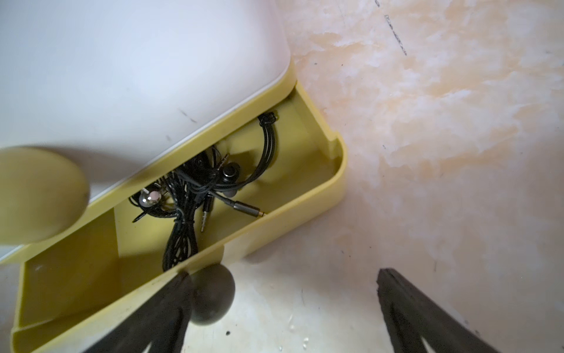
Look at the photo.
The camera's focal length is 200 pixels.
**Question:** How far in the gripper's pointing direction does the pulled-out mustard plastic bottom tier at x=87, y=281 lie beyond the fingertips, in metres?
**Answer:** 0.033

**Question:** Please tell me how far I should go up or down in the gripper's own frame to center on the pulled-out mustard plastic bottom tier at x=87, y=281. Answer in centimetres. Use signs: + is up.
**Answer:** -4.3

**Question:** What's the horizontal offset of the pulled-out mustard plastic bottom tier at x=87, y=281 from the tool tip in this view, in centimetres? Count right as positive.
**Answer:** -14.6

